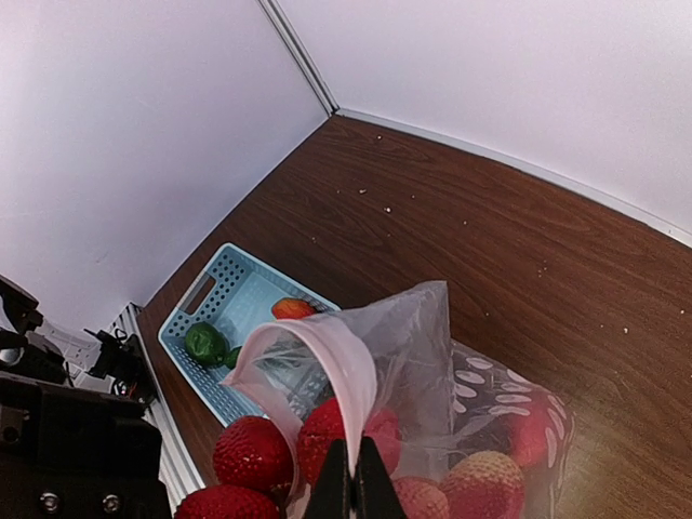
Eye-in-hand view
### Quick one: depth of the surface at (124, 43)? (in mm) Roughly is fine. Use a full sentence.
The distance from the camera to the surface at (124, 43) is 542 mm.

### Camera distance of the surface at (45, 279)? (in mm) Roughly is fine. Use a full sentence.
The camera sees the surface at (45, 279) at a depth of 607 mm.

### i need the depth for the surface at (161, 125)
(in mm) Roughly is fine. Tell me briefly.
The camera depth at the surface at (161, 125) is 671 mm.

